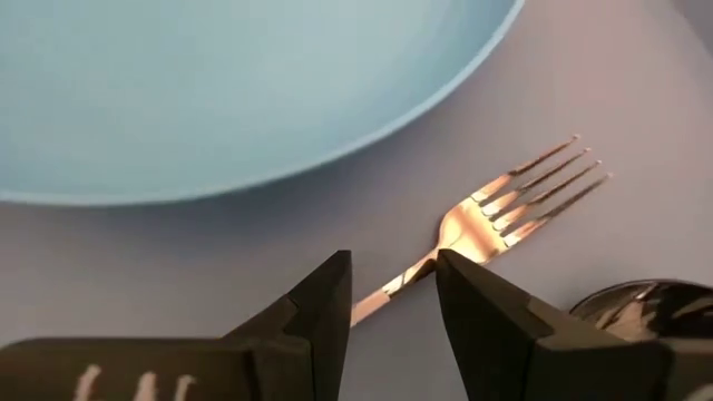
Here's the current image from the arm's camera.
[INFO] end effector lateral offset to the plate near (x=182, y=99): Left: 6.7 cm
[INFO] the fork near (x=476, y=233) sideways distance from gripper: Right: 2.7 cm
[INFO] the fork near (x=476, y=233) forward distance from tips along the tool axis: 0.8 cm
